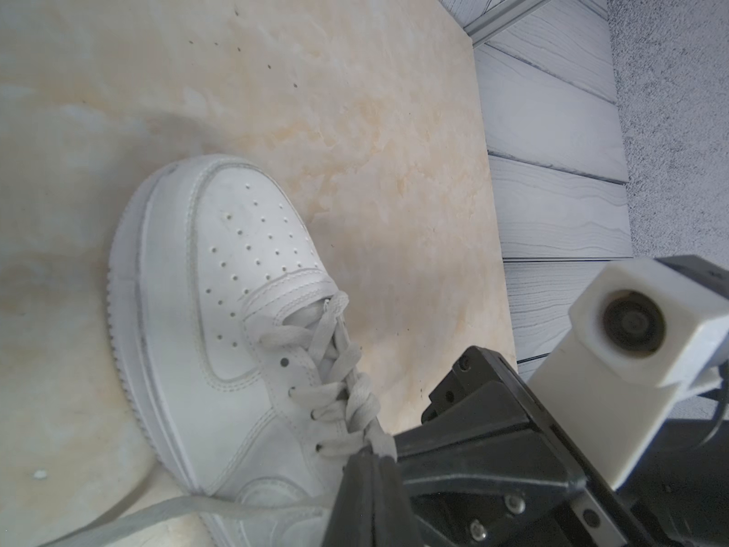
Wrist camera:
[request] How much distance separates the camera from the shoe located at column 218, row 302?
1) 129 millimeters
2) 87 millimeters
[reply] 1
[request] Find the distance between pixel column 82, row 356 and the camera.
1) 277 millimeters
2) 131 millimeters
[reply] 2
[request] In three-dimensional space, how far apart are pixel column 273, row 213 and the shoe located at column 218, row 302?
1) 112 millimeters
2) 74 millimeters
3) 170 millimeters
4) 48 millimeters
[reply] 4
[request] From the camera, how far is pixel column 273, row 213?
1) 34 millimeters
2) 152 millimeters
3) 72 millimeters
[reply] 2
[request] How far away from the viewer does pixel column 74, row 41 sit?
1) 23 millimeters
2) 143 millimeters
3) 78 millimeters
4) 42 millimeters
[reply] 2
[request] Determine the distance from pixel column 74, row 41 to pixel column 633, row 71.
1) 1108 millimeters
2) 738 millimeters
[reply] 2
